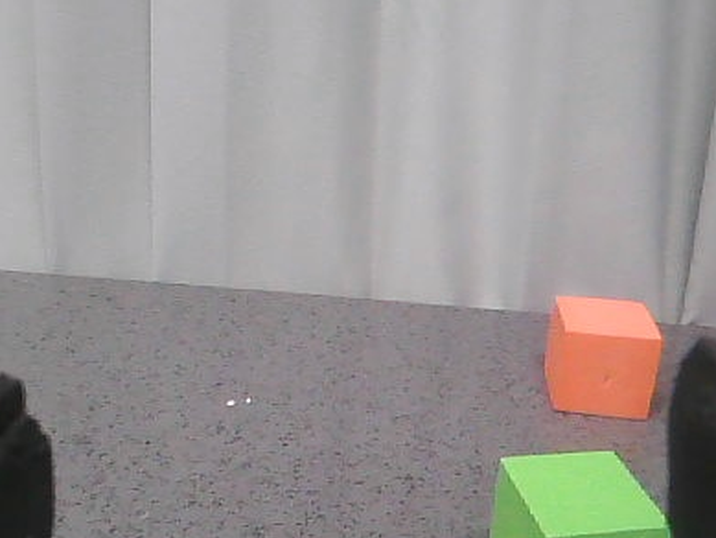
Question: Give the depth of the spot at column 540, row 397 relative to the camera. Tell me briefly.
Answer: 62.1 cm or so.

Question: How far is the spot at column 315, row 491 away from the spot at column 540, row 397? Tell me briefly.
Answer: My estimate is 18.9 cm.

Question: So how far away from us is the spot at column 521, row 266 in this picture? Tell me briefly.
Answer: Estimated at 74.3 cm.

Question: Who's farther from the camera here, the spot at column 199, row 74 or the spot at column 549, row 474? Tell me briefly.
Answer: the spot at column 199, row 74

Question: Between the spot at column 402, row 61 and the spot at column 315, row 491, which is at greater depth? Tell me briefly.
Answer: Probably the spot at column 402, row 61.

